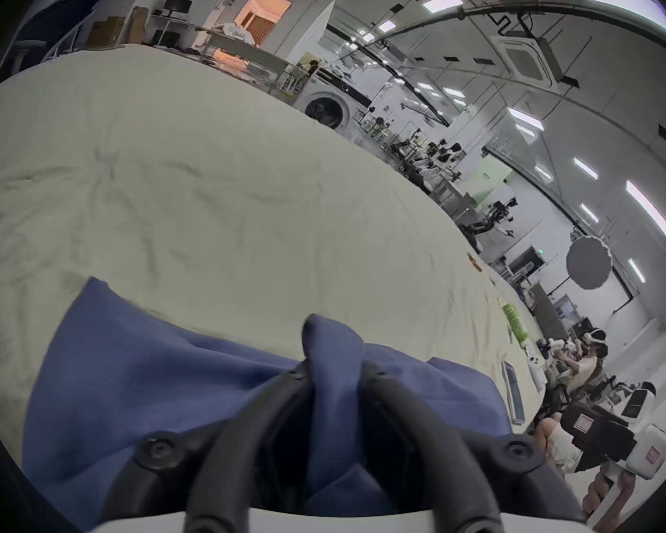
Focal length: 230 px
From the camera's point of view, is the surface at column 324, row 149 or the surface at column 211, row 232 farther away?
A: the surface at column 324, row 149
B: the surface at column 211, row 232
Answer: A
From the camera's point of view, is the surface at column 276, row 188 or the surface at column 283, row 292 farther away?
A: the surface at column 283, row 292
B: the surface at column 276, row 188
Answer: B
From the camera's point of view, is the surface at column 196, row 140 or the surface at column 227, row 304 farther away?
A: the surface at column 227, row 304
B: the surface at column 196, row 140
Answer: B
How far does the surface at column 405, row 169 lie from the point of view of this shot?
A: 540.7 centimetres
B: 839.7 centimetres
Answer: A
How much distance lies between the surface at column 227, row 304 and the surface at column 196, row 140, point to point?
A: 25.8 centimetres
B: 43.9 centimetres
Answer: A
How far are the surface at column 324, row 149 and the surface at column 211, row 232 from each other?
A: 115.6 centimetres
B: 48.9 centimetres
C: 75.2 centimetres
Answer: B
distance from the surface at column 283, row 292 to the surface at column 405, row 169?
A: 293.2 centimetres
B: 1271.5 centimetres
C: 610.6 centimetres
Answer: C
